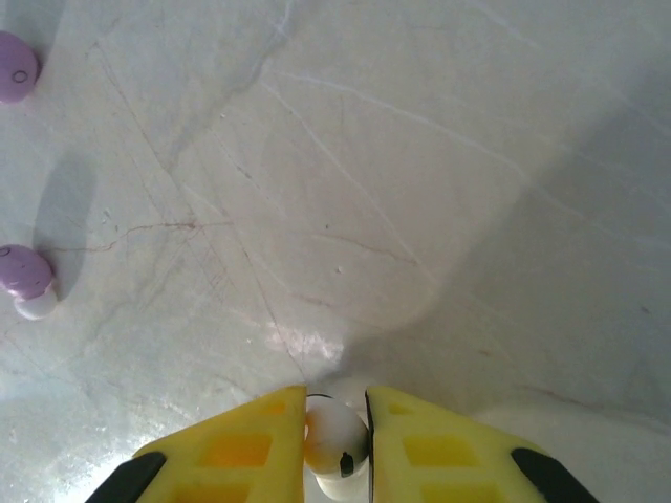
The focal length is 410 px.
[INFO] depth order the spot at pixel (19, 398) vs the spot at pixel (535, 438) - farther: The spot at pixel (19, 398)
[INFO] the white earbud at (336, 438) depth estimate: 8 cm
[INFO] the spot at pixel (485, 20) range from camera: 7 cm
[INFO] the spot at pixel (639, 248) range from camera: 7 cm
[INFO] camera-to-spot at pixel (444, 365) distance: 9 cm
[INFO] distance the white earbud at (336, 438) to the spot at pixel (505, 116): 7 cm
